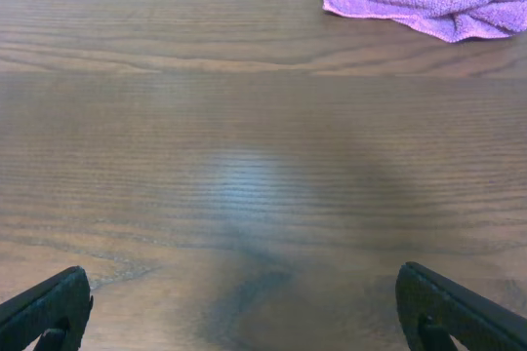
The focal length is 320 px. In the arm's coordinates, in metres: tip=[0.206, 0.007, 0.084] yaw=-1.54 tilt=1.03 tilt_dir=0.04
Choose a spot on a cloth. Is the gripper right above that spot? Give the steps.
Cloth: pixel (455, 19)
Spot straight below the gripper: (240, 335)
Error right in the picture ≈ 0.214 m
Error up in the picture ≈ 0.279 m
Picture right, in the arm's axes = (cos(yaw), sin(yaw)) = (cos(-1.54), sin(-1.54)) = (0.031, -1.000)
Picture up, in the arm's axes = (-sin(yaw), cos(yaw)) = (1.000, 0.031)
Move = error right × picture right + error up × picture up = 0.214 × (0.031, -1.000) + 0.279 × (1.000, 0.031) = (0.286, -0.205) m
Target = tip + move = (0.206, 0.007) + (0.286, -0.205) = (0.492, -0.198) m
Distance to move = √(0.286² + (-0.205)²) = 0.352 m
Lined up (within 0.02 m)? 0.352 ≥ 0.02, so no
